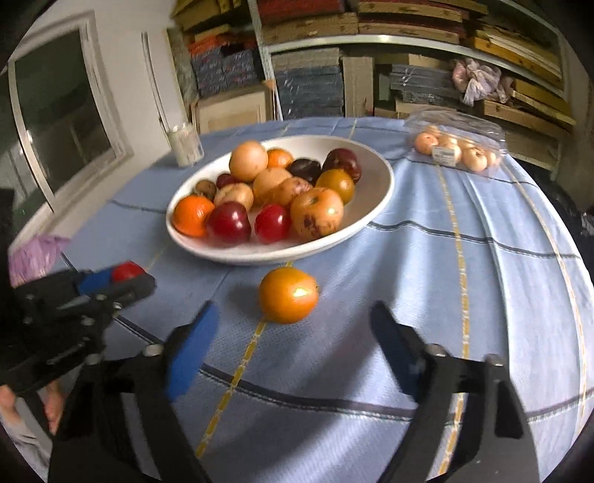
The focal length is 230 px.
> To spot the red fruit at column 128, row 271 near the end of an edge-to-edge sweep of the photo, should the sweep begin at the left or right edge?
Right
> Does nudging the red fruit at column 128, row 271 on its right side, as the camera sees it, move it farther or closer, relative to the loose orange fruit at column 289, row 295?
Farther
